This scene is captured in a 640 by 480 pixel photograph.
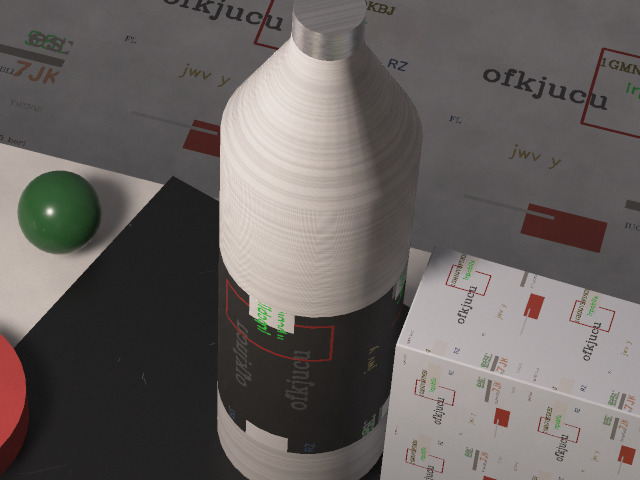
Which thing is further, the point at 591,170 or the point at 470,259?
the point at 591,170

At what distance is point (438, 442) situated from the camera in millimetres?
1079

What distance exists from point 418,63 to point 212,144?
0.241 m

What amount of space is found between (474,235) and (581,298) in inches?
48.56

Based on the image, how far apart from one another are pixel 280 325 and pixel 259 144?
0.352 feet

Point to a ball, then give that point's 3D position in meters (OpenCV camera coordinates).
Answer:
(59, 212), at (-0.137, -0.014, 1.221)

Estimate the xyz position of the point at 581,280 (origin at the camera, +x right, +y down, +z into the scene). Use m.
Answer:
(0.254, 0.039, 2.254)

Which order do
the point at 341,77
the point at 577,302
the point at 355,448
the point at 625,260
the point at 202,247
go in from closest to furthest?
1. the point at 341,77
2. the point at 577,302
3. the point at 355,448
4. the point at 202,247
5. the point at 625,260

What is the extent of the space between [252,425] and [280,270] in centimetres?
13.5

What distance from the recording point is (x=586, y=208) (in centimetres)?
230.9

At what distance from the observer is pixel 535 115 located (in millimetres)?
2380

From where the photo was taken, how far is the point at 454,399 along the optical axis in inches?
41.27

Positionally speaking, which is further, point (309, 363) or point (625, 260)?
point (625, 260)

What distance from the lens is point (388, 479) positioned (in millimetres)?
1118

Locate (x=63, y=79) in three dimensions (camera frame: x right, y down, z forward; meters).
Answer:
(-0.263, -0.165, 2.383)

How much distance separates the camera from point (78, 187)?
1229 mm

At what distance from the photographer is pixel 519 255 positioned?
227.0 centimetres

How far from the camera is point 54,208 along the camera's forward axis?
1221 mm
